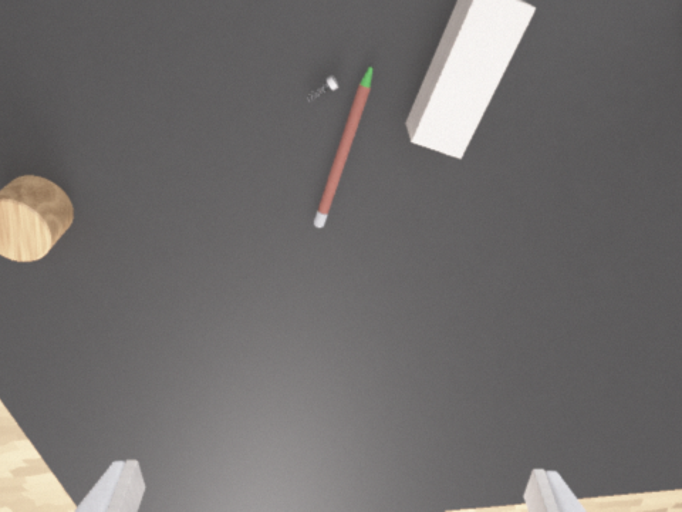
From where the picture was taken, the cylinder at (24, 218) is about 14.7 inches away.
The estimated distance from the pen at (344, 147) to the bolt at (324, 88) is 1.7 inches.
The z-distance from the camera to the pen at (344, 147) is 15.0 inches.
Straight-line distance, the spot at (198, 302) to the block at (466, 71): 11.1 inches.
From the lens, the block at (466, 71) is about 12.8 inches away.
The bolt at (324, 88) appears at a camera distance of 14.2 inches.
Between the spot at (179, 3) and the spot at (198, 302), the nearer to the camera turns out to be the spot at (179, 3).
Measured in 3D, the distance from the cylinder at (24, 218) to the spot at (19, 162) is 2.0 inches.
